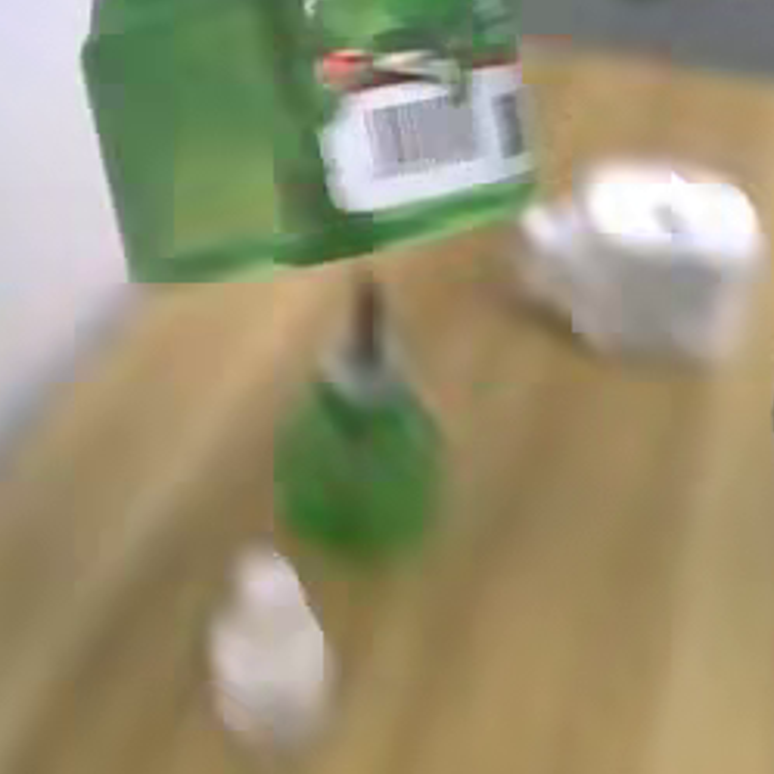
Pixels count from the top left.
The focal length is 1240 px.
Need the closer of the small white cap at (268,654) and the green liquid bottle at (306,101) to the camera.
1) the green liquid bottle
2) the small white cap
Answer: 1) the green liquid bottle
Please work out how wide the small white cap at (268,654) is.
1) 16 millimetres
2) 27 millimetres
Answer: 2) 27 millimetres
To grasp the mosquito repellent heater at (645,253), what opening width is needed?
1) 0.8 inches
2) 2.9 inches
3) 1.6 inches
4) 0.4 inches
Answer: 2) 2.9 inches
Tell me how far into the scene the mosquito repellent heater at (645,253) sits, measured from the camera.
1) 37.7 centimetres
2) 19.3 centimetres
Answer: 1) 37.7 centimetres
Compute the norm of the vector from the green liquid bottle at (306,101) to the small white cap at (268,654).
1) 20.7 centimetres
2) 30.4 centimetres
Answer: 1) 20.7 centimetres
